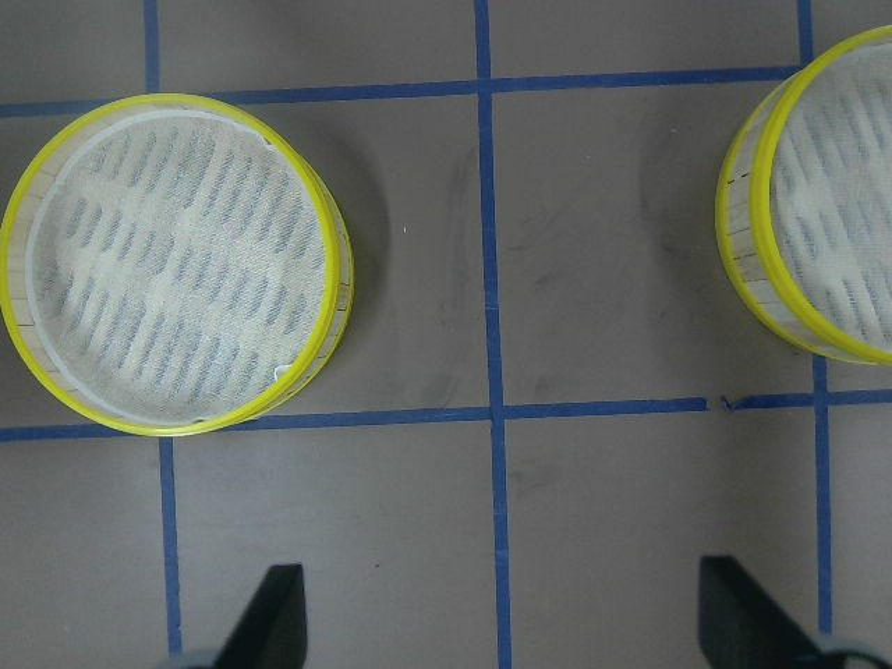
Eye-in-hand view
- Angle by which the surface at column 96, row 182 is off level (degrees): 17
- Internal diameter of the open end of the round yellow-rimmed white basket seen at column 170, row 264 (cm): 21
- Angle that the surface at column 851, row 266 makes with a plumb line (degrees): 86
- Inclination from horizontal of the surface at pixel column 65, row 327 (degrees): 29
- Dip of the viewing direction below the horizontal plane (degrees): 88
